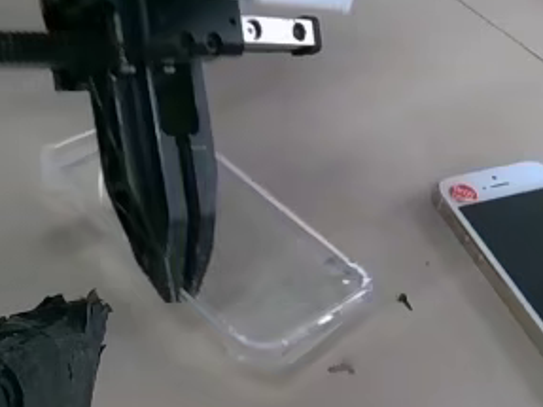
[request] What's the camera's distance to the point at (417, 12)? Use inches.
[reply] 16.7 in.
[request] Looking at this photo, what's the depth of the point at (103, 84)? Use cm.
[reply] 21.2 cm.
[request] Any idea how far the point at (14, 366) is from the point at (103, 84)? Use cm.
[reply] 14.9 cm.
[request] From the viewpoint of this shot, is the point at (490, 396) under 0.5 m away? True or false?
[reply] True.
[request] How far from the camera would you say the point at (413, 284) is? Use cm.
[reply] 27.2 cm.
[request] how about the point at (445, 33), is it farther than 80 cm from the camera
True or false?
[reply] False.
